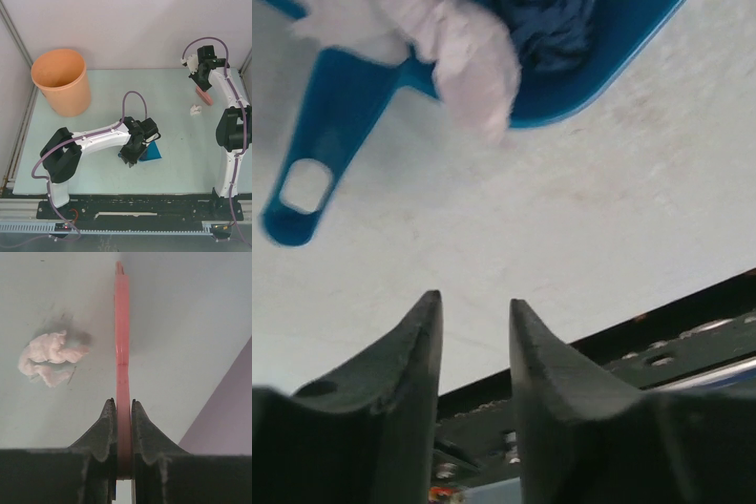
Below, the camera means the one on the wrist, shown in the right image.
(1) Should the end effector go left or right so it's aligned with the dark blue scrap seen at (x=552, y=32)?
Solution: I'd say right.
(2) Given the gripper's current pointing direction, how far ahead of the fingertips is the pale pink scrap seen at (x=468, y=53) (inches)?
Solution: Around 1.1 in to go.
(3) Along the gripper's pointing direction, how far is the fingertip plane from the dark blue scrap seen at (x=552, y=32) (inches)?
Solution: 1.5 in along the approach axis.
